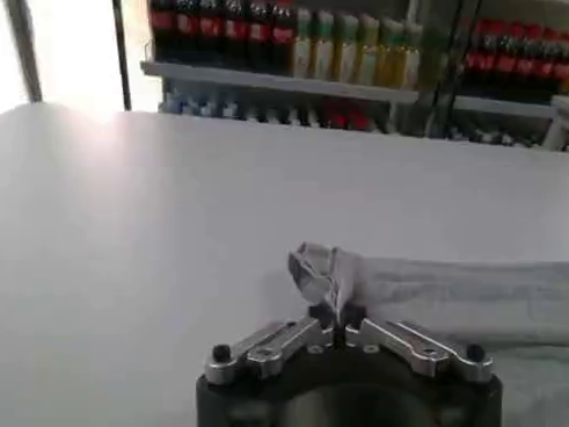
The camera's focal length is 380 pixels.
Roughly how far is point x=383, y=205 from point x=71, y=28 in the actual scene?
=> ~191.4 centimeters
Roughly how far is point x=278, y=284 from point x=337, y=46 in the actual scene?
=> ~113.5 centimeters
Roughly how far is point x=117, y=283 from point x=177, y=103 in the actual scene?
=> ~127.8 centimeters
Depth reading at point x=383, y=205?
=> ~36.4 centimeters
